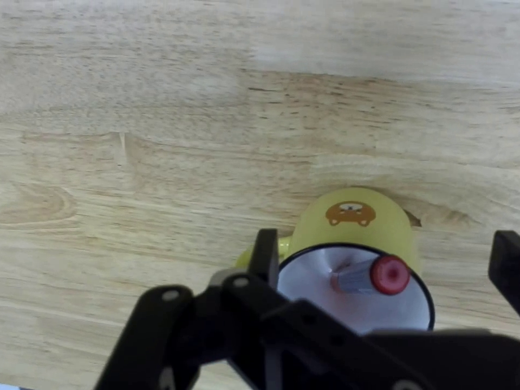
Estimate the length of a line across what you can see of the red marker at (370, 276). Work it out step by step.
Real size: about 1.6 cm
Edges: (370, 261), (370, 293)
Apparent size = 293 - 261 = 32 px
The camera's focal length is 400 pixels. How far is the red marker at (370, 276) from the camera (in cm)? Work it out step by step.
Depth = focal length * real size / apparent size = 400 * 1.6 / 32 = 20.0 cm
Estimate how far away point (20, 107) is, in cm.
30.1
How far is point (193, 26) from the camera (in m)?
0.255
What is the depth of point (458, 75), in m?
0.243
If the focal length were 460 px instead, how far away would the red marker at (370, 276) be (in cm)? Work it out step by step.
Depth = focal length * real size / apparent size = 460 * 1.6 / 32 = 23.0 cm
